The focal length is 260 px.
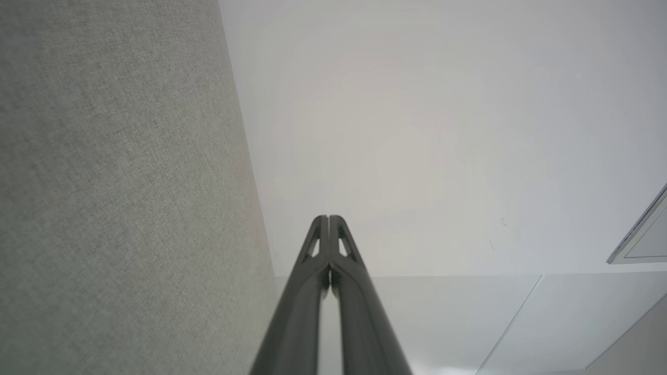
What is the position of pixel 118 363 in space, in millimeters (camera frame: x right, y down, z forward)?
(-133, 115, 152)

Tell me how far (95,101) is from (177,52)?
3.89 inches

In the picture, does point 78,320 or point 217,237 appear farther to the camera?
point 217,237

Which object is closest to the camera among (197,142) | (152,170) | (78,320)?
(78,320)

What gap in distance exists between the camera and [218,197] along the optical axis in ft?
0.911

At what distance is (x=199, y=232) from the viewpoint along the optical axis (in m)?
0.239

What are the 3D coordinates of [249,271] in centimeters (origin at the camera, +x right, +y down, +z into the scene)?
(-11.8, 13.4, 37.1)

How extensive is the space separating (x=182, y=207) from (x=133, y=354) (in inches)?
4.19

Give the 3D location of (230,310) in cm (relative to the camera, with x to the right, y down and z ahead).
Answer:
(-11.9, 15.6, 30.1)

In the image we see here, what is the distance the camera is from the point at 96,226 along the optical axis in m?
0.138

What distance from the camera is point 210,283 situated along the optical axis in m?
0.258

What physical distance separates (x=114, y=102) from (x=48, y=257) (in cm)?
9.0

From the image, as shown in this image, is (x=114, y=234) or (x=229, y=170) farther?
(x=229, y=170)

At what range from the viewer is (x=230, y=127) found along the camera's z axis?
319 millimetres

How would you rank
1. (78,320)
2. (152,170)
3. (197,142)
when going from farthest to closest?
(197,142) → (152,170) → (78,320)

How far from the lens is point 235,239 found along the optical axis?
31.9cm

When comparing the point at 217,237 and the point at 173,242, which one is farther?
the point at 217,237

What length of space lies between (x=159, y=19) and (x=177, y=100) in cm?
6.0

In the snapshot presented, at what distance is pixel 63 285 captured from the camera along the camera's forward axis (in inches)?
4.75

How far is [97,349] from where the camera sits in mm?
138

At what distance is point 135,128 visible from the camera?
16.5cm

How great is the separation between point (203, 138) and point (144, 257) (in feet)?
0.394

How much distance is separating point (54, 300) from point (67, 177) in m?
0.061
